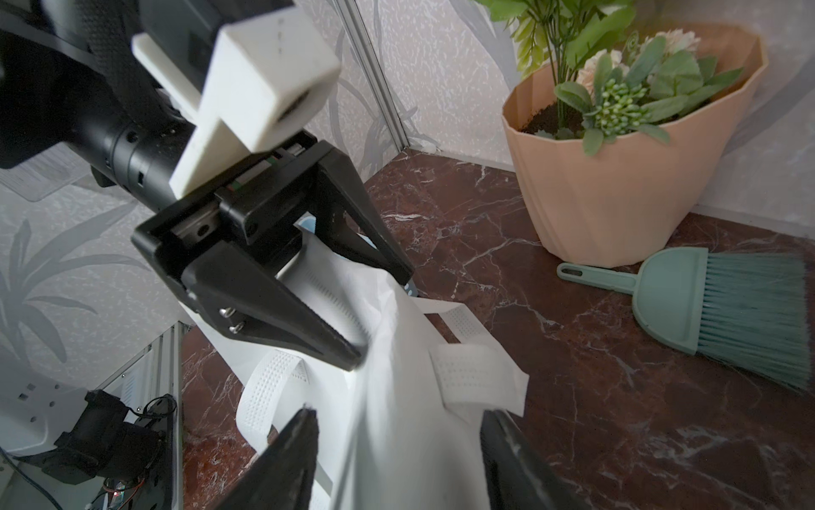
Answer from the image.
[request] Give me the fingertip distance to the green hand brush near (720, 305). No need to be exact.
[reply] 36 cm
